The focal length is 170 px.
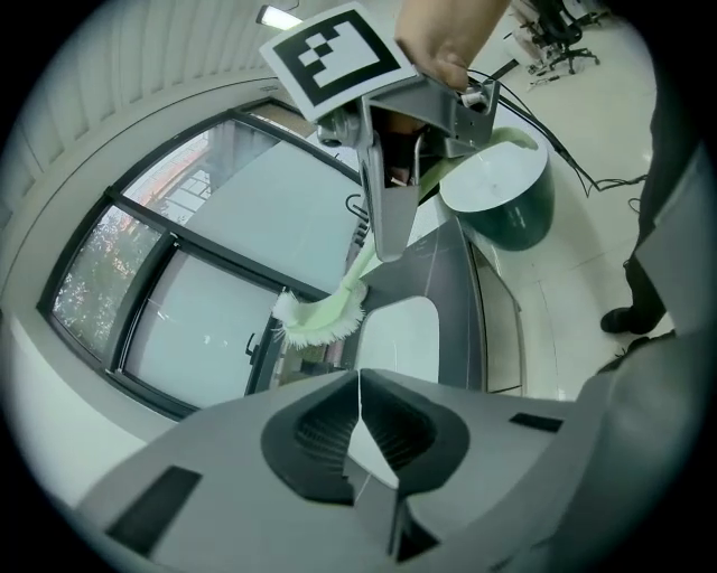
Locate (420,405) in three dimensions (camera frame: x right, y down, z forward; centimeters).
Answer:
(2.6, 5.1, 6.0)

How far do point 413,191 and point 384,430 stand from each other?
159 millimetres

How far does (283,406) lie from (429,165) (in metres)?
0.178

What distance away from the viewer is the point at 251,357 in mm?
902

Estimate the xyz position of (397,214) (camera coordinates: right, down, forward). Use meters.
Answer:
(0.031, -0.056, 0.126)

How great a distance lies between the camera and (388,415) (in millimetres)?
77

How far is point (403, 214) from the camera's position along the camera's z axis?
0.126 meters

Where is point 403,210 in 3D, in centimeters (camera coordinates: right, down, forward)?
(3.6, -5.8, 12.4)

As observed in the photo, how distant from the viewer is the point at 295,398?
6.8cm

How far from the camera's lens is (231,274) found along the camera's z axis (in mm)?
951

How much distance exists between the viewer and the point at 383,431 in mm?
80

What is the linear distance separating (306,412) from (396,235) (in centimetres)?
13.6

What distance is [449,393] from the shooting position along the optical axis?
6.4 cm

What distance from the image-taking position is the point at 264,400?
0.063 meters

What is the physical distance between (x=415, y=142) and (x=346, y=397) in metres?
0.169

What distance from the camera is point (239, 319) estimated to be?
923mm

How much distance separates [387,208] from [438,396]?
124 mm

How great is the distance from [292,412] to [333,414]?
0.029 m
